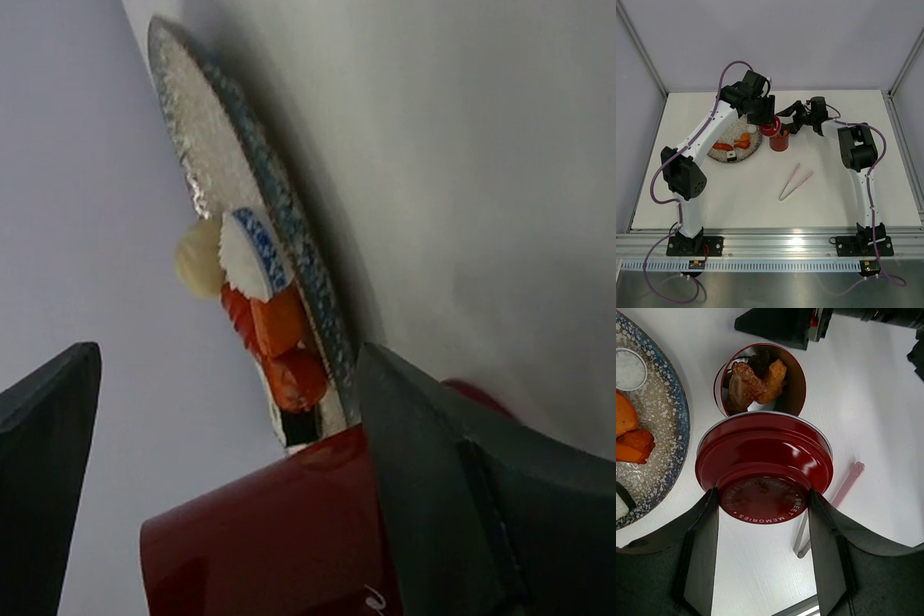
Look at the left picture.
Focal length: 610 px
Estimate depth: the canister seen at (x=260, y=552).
5.7 inches

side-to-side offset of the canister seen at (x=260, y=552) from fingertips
Right 0.3 inches

